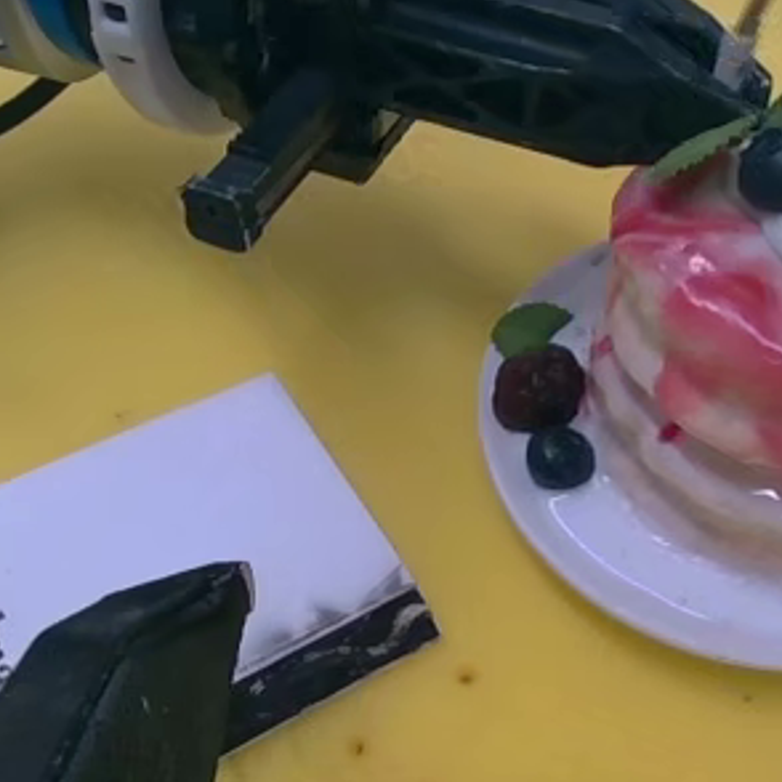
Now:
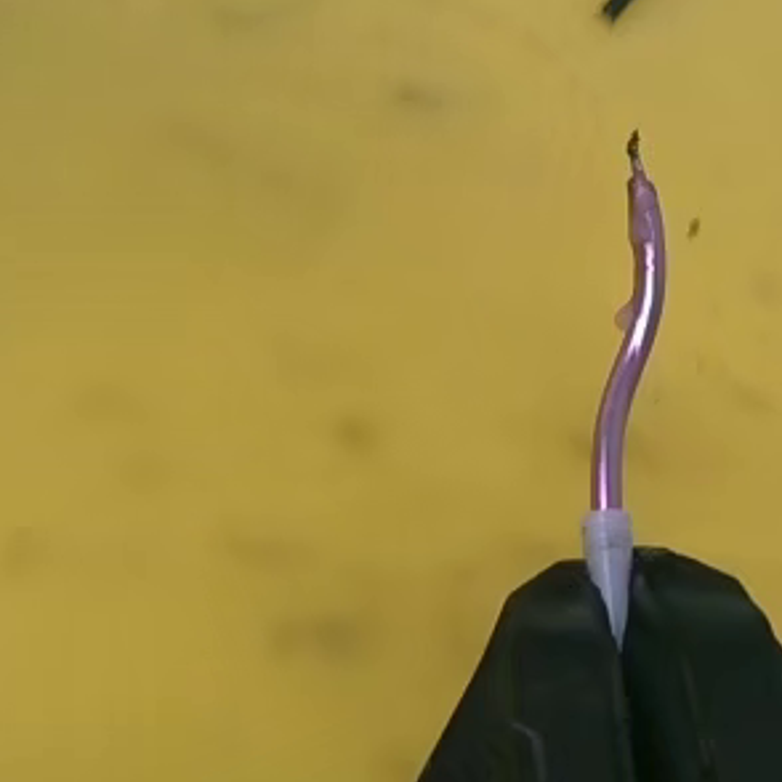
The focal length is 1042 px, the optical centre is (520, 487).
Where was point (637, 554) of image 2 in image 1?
on the gripper
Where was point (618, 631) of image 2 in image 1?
on the gripper
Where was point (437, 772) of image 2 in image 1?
on the gripper
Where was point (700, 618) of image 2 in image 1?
on the gripper
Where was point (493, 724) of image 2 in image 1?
on the gripper
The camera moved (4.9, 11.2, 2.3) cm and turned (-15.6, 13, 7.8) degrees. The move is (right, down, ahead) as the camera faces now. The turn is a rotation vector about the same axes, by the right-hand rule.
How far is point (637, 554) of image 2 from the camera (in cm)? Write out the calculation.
Same point in image 1: it moves with the camera, so can't triangulate
Estimated depth: about 9.7 cm
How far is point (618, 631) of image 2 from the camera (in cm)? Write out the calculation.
Same point in image 1: it moves with the camera, so can't triangulate
Estimated depth: about 8.7 cm
